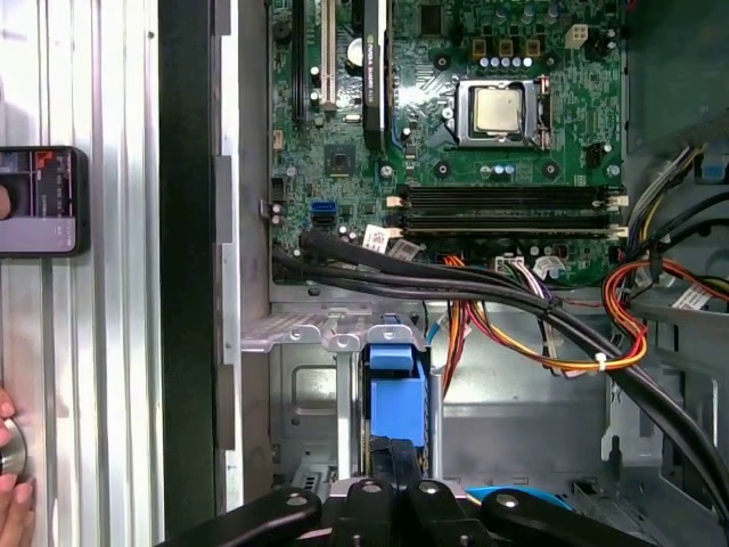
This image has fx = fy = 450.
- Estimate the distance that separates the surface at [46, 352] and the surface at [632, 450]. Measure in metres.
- 0.410 m
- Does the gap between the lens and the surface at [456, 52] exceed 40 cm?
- no
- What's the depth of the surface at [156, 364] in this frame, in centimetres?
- 33.3 cm
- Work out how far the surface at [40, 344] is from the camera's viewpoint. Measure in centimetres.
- 33.5 cm
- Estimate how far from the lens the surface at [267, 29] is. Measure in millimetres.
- 309 mm
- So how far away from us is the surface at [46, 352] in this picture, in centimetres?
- 33.5 cm
